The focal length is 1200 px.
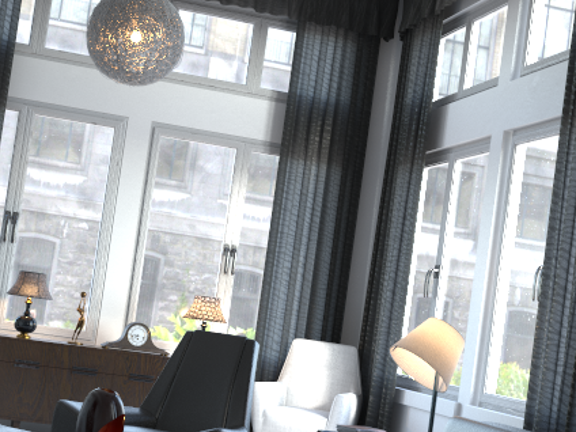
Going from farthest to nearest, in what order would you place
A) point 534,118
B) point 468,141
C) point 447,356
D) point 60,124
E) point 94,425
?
point 60,124, point 468,141, point 534,118, point 447,356, point 94,425

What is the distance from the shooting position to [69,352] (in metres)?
7.11

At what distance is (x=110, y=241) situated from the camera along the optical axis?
7.70m

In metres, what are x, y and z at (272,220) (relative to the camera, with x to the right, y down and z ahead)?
(-0.10, 0.03, 7.85)

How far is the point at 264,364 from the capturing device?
7794mm

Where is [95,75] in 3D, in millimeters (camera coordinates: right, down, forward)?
(-1232, -899, 7734)

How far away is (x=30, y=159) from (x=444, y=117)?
8.56ft

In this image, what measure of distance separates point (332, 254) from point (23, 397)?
221 centimetres

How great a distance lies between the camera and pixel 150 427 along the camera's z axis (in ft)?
18.0

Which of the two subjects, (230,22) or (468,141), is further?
(230,22)

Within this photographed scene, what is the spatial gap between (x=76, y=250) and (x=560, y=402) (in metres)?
3.61

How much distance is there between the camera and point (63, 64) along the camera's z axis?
25.2ft

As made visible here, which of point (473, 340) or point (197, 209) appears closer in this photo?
point (473, 340)

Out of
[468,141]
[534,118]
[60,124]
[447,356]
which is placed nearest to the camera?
[447,356]

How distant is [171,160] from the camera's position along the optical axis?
7857mm

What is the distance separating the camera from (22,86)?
761 centimetres

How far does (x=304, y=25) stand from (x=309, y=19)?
47 mm

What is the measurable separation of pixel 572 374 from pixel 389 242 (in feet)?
8.85

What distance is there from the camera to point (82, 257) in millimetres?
7673

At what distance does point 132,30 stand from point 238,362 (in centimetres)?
177

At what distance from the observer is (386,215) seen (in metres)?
7.79

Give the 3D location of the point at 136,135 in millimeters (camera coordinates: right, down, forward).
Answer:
(-979, -520, 7784)

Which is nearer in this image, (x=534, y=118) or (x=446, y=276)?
(x=534, y=118)
